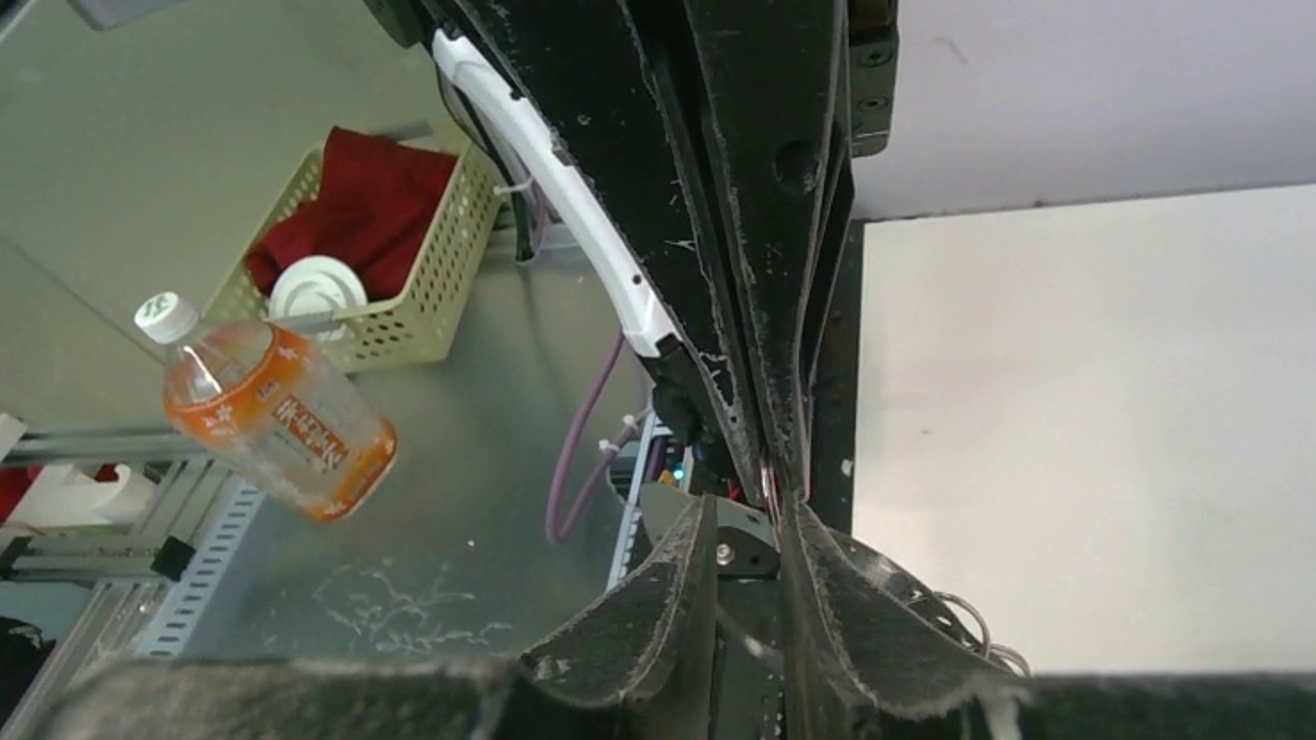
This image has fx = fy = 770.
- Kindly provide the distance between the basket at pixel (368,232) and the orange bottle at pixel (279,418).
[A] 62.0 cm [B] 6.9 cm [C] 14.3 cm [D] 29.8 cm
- D
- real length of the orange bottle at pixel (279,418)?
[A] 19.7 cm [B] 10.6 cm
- A
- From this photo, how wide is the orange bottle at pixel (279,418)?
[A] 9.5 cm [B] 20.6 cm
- A
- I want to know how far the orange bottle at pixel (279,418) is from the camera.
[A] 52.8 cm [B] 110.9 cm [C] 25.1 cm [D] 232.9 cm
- A
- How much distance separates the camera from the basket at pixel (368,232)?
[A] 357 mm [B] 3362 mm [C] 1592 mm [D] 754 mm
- D
